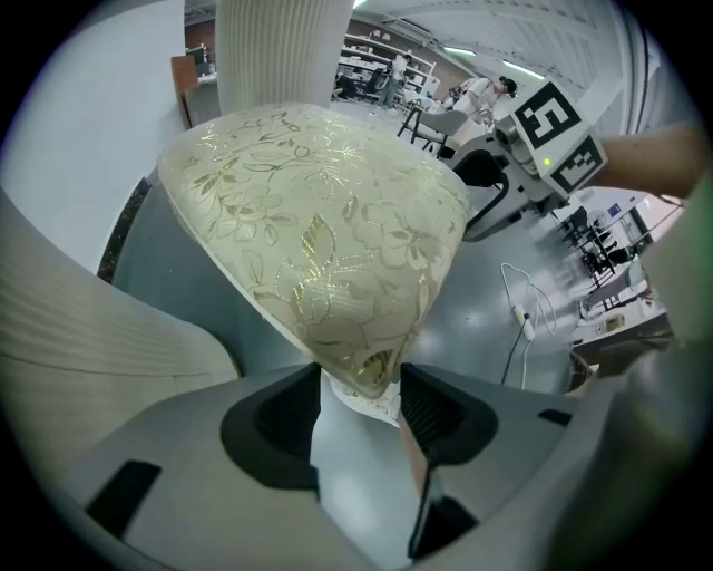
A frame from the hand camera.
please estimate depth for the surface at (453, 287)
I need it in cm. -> 66.6cm.
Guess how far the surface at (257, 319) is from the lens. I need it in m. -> 0.466m.
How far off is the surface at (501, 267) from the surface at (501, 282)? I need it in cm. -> 12.6cm.
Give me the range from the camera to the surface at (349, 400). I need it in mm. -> 404mm.
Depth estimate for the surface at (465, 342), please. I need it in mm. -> 566mm.
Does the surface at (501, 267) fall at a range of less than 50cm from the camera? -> No.
